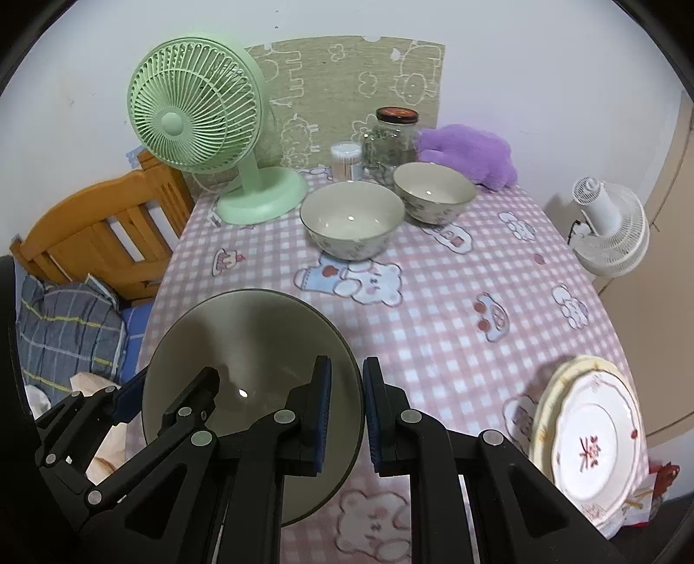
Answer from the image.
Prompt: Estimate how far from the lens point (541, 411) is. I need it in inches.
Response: about 7 in

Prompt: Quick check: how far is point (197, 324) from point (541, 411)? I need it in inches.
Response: about 12 in

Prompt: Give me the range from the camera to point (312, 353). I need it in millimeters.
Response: about 142 mm

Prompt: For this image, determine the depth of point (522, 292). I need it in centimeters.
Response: about 31 cm

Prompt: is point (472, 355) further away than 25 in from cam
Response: no

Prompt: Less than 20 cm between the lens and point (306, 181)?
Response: no

